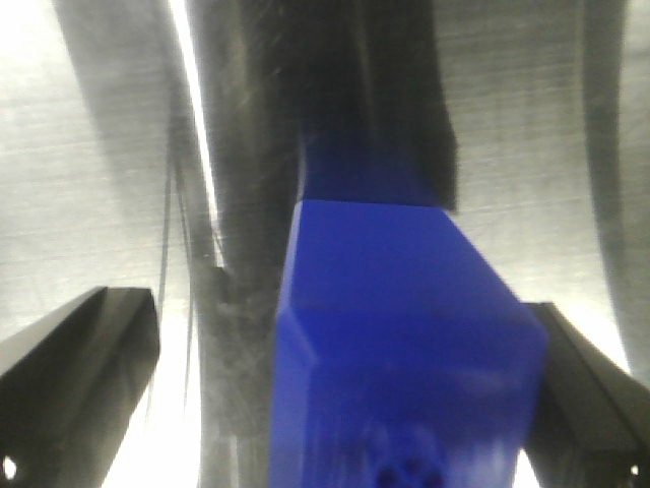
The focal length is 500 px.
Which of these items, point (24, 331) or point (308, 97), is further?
point (308, 97)

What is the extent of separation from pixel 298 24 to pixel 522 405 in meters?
0.10

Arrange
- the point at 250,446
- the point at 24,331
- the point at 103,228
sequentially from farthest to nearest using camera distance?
the point at 250,446
the point at 103,228
the point at 24,331

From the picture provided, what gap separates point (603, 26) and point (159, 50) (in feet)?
0.38

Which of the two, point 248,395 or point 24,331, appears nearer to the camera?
point 24,331

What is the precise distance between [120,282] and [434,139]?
10.4 cm

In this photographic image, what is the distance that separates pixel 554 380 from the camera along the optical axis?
0.286 feet

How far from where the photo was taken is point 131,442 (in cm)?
17.8

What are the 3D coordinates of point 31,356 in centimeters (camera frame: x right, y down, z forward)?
(-4.6, 2.2, 8.3)

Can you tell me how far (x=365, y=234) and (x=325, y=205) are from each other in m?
0.03

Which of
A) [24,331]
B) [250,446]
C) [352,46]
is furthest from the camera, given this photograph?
[250,446]

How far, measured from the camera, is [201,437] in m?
0.18

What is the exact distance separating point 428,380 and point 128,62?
0.361ft

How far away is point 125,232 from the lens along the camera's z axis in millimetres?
153

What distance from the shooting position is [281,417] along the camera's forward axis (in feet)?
0.28

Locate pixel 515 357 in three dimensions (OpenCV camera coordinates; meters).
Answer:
(0.033, 0.022, 0.082)

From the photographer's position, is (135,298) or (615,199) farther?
(615,199)

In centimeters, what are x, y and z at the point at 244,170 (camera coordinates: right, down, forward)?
(-2.0, -1.5, 14.8)

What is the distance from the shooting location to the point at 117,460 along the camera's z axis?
7.08 inches

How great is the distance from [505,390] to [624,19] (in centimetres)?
10.6

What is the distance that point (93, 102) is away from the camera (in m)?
0.14

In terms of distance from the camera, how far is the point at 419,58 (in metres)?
0.13

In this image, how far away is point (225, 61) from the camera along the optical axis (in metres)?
0.13
